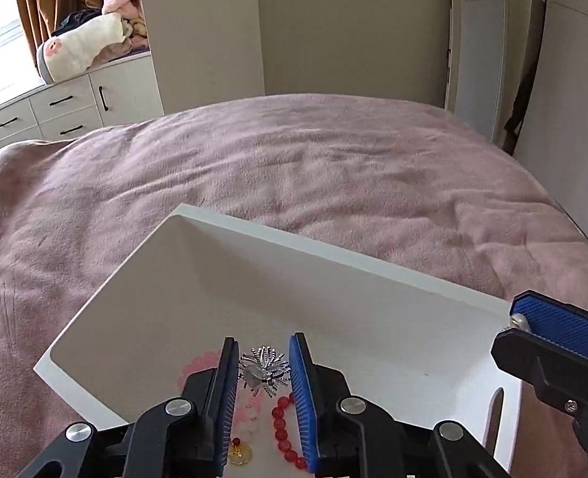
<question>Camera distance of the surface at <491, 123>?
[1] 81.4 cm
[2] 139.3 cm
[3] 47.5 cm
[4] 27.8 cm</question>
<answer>2</answer>
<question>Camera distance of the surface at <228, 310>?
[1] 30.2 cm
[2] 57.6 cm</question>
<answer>1</answer>
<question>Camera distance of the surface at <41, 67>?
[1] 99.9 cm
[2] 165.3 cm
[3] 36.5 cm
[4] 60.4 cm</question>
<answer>1</answer>
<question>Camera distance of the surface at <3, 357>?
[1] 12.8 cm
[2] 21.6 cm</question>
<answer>2</answer>
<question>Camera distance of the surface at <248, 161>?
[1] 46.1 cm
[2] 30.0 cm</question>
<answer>1</answer>
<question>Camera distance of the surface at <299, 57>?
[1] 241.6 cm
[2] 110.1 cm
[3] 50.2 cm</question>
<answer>2</answer>
